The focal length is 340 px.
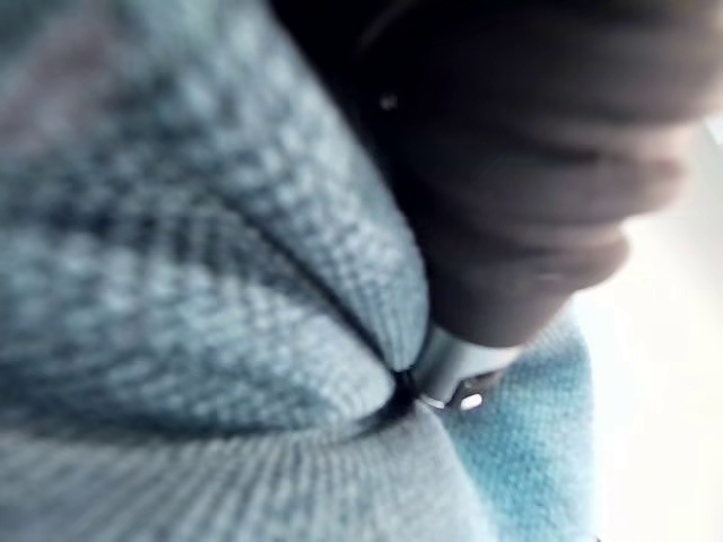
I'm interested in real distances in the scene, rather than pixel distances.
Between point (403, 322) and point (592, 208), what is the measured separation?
4.4 cm

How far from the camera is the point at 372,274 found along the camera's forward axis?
0.070 meters

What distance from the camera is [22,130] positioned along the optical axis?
0.141ft

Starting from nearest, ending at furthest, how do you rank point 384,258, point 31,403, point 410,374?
point 31,403 < point 384,258 < point 410,374

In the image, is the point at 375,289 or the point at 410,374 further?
the point at 410,374

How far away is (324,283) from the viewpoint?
66 millimetres

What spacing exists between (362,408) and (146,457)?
0.040m

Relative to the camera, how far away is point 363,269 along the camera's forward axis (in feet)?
0.225

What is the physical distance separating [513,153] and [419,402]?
0.073 metres

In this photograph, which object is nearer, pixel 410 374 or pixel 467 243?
pixel 467 243

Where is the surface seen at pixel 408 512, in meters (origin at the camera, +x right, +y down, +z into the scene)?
(0.008, 0.048, 0.071)

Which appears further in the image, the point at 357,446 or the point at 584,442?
the point at 584,442

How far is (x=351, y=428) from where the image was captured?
2.88 inches

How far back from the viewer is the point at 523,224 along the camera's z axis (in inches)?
2.60

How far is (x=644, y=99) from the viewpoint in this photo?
0.183ft

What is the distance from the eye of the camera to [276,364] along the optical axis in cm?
6.1

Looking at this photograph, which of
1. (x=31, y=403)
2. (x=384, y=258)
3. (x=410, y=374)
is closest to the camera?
(x=31, y=403)

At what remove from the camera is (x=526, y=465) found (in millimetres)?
106

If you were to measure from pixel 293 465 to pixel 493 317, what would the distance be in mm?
55

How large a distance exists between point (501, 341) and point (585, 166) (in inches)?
1.83

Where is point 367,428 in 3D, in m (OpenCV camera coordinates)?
(-0.001, 0.033, 0.077)

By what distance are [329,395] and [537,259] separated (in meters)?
0.052

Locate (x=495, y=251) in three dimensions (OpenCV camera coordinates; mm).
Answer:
(27, -7, 73)
